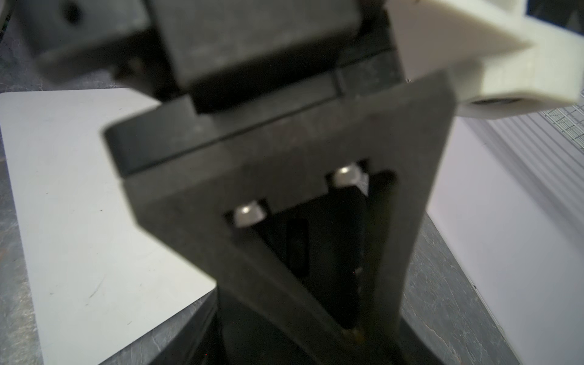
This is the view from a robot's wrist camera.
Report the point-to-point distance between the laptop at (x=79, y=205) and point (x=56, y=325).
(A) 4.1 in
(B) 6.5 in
A
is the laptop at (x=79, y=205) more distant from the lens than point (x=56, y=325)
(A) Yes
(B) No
A
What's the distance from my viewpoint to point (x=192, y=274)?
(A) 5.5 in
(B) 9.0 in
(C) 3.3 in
B
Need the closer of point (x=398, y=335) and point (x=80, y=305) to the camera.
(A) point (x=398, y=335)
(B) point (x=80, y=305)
A
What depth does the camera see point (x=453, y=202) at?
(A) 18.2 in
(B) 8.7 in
A
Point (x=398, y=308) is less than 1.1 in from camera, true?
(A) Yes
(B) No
B
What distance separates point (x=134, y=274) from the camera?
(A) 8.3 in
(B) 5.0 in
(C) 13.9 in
A
